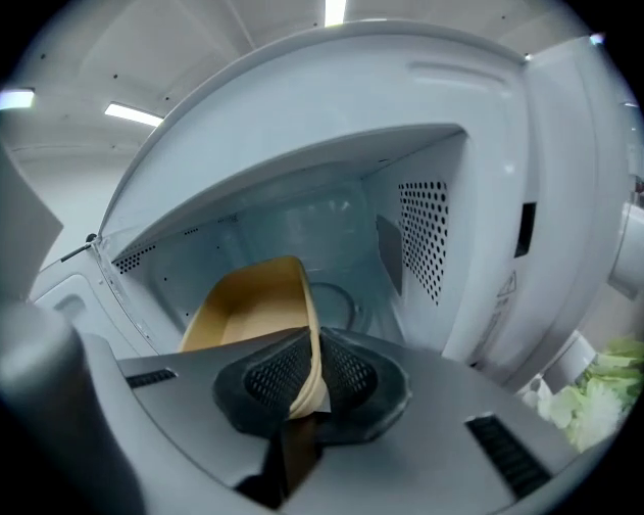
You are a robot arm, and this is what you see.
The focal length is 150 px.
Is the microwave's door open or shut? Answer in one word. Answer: Open
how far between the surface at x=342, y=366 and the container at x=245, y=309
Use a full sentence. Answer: The surface at x=342, y=366 and the container at x=245, y=309 sit about 13.8 cm from each other.
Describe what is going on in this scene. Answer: A gripper with dark, perforated fingers is holding a yellowish tub by its rim at the opening of a white microwave. The room behind has a white ceiling with bright strip lights, and some leafy greens are off to one side.
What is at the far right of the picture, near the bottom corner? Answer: It is a bunch of pale green, leafy vegetables that looks like lettuce or cabbage.
